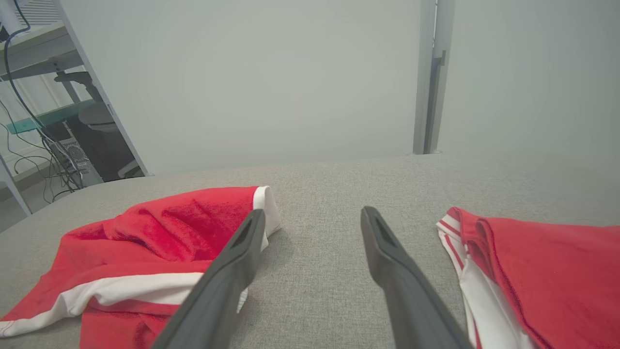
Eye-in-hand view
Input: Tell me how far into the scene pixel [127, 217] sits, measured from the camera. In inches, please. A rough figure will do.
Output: Roughly 9 inches from the viewpoint.
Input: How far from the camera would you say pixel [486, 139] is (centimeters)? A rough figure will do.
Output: It's roughly 64 centimeters from the lens.
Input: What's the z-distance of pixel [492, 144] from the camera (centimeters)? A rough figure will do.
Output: That's 64 centimeters.
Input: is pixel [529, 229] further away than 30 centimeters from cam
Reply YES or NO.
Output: NO
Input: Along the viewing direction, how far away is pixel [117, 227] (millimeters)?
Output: 233 millimeters or so.
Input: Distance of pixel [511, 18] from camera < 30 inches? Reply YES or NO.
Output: YES
